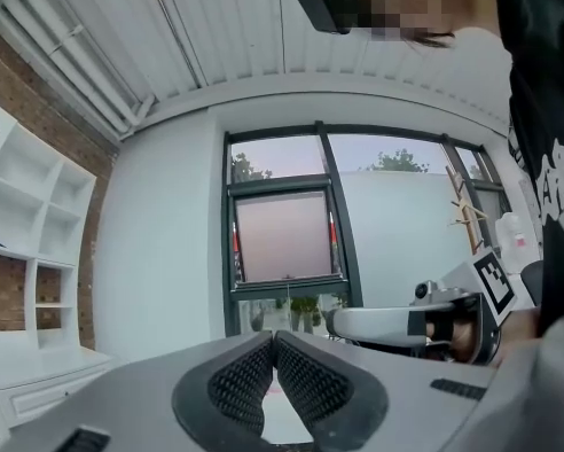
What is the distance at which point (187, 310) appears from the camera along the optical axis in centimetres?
86.7

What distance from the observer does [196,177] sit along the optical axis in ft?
3.824

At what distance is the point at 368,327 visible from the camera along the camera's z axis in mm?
93

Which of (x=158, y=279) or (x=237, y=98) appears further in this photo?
(x=237, y=98)

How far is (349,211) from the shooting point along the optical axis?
1.348 metres

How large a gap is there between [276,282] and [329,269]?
1.485 ft

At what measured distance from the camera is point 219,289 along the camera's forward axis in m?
1.061

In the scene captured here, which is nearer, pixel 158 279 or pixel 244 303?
pixel 158 279

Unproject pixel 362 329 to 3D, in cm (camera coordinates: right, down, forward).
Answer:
(5.3, 6.5, 9.3)

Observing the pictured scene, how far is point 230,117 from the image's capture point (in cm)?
149.7

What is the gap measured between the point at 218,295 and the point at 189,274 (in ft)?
0.772

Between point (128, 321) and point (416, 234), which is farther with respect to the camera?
point (416, 234)

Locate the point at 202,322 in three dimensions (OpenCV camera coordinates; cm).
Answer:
(-46.1, 55.2, 83.8)

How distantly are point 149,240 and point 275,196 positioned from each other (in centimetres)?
102.6

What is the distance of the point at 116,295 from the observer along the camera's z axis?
0.900m

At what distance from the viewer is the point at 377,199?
139.2 centimetres

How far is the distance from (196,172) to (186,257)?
0.628 meters

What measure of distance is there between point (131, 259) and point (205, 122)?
1.288 meters

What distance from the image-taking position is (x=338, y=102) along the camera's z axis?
146.6cm

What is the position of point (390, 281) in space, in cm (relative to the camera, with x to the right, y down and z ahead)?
(83.3, 40.3, 115.8)

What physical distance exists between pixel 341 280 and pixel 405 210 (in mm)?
880
